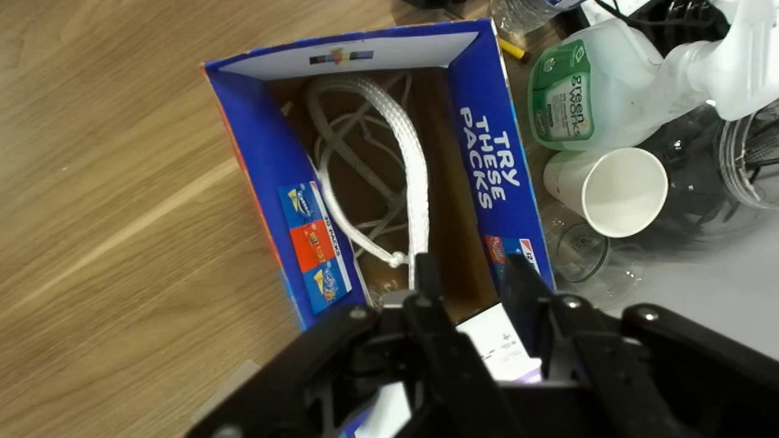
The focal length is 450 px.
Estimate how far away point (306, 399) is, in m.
0.091
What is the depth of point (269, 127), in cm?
27.9
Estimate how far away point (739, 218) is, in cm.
51.3
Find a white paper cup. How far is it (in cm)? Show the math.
Location: (607, 183)
Endpoints: (604, 151), (609, 236)
Span in the image = √((609 − 604)² + (236 − 151)²) = 85 px
True span ≈ 8.6 cm
Distance from the camera = focal length × true span ÷ span in the image = 450 × 8.6 ÷ 85 = 45.5 cm
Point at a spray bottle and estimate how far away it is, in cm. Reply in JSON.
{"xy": [610, 90], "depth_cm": 38.7}
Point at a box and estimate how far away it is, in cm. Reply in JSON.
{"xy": [485, 225], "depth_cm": 35.4}
